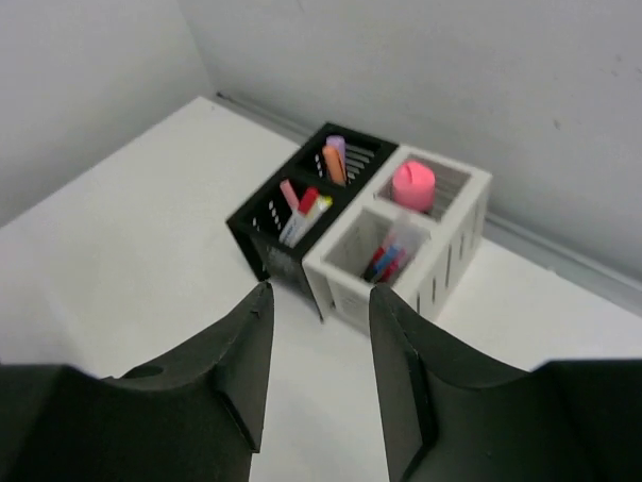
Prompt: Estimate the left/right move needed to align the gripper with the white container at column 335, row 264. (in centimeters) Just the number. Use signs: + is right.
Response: +1.0

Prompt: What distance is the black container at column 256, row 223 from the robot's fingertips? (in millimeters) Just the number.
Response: 333

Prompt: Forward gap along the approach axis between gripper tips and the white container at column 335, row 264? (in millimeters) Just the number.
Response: 171

